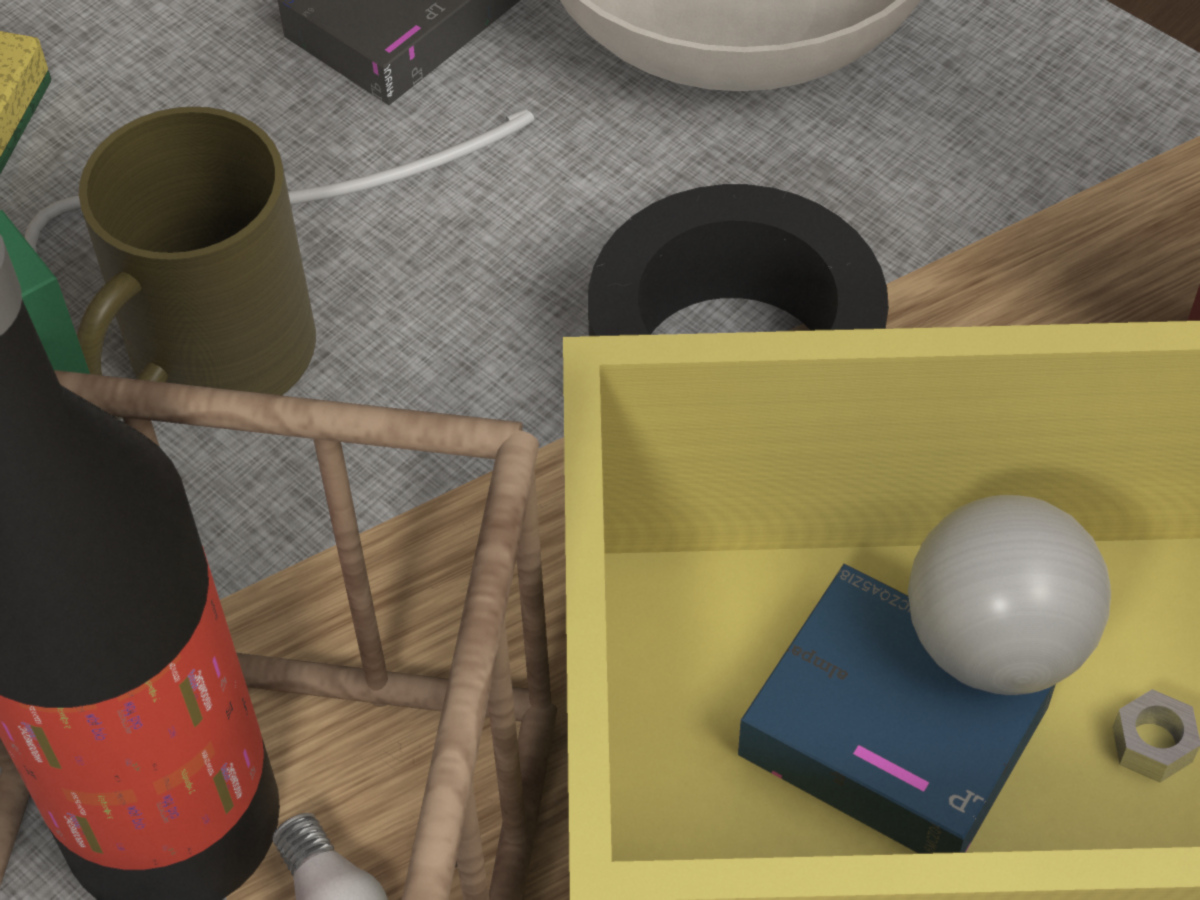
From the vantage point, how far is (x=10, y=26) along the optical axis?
97.7 cm

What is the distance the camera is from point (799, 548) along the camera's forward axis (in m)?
0.807

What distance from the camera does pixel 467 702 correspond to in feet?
1.890

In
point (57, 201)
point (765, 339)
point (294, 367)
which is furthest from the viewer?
point (57, 201)

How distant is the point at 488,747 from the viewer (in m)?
0.766

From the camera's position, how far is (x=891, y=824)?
0.731 metres

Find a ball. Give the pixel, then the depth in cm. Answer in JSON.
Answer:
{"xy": [1009, 594], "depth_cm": 69.1}

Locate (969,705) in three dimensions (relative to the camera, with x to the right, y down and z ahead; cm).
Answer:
(12.6, 8.7, 73.7)

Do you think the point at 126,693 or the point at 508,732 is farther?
the point at 508,732

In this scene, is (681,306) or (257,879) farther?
(681,306)

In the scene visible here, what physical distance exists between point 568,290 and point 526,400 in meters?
0.058

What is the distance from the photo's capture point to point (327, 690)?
30.23 inches

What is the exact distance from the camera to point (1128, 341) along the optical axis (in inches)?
28.10

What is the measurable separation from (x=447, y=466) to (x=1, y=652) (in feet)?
0.905

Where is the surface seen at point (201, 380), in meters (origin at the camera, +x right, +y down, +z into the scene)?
(-0.153, -0.027, 0.830)

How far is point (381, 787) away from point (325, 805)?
0.020 metres

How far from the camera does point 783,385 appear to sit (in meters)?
0.723

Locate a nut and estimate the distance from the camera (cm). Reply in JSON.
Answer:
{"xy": [1161, 716], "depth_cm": 75.8}

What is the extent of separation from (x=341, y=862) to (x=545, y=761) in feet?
0.264
